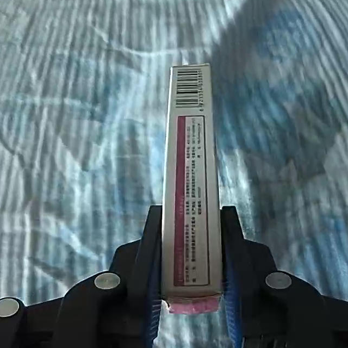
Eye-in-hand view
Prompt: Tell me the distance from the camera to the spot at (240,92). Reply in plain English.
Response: Seen from the camera, the spot at (240,92) lies at a depth of 0.230 meters.

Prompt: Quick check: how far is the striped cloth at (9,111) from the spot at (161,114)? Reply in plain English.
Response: The Euclidean distance from the striped cloth at (9,111) to the spot at (161,114) measures 0.122 meters.

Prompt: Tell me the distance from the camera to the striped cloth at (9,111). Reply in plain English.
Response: The striped cloth at (9,111) is at a depth of 0.238 meters.

